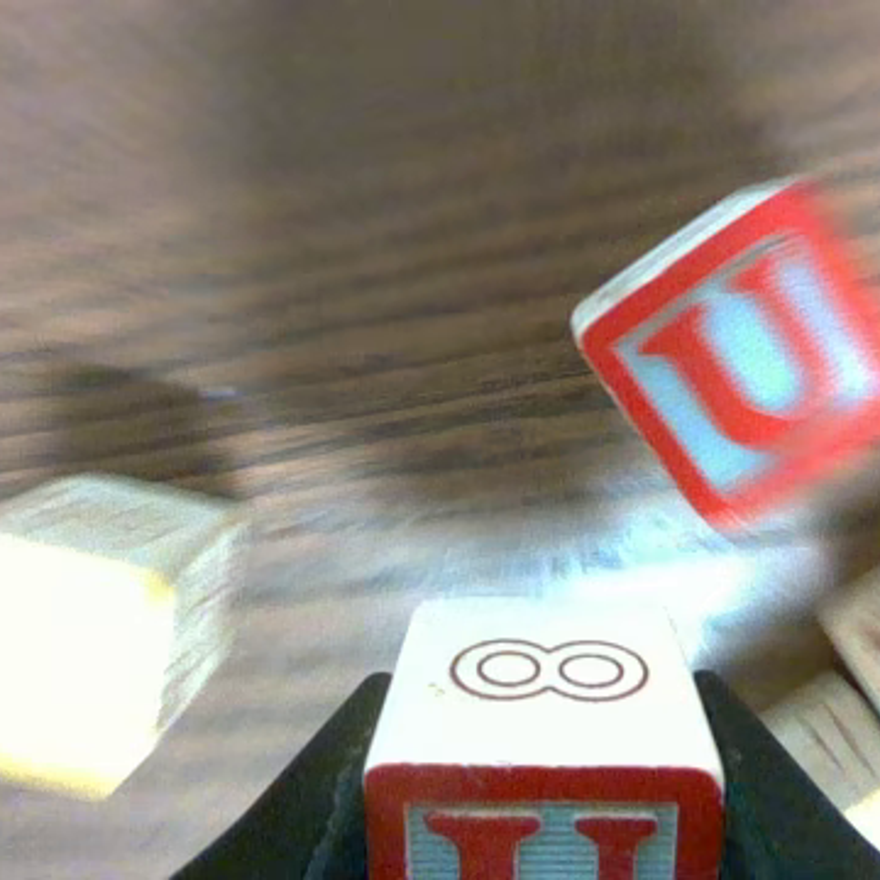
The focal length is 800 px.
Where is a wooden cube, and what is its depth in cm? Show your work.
Location: (756, 367)
Edge pixels: (639, 427), (867, 280)
Span in the image = sqrt((867 - 639)**2 + (427 - 280)**2) = 271 px
Actual span ~ 3.0 cm
Distance = focal length * actual span / span in the image = 800 * 3.0 / 271 = 8.9 cm
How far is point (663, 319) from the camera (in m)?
0.090
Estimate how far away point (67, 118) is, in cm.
11.4
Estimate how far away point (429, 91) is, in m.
0.114
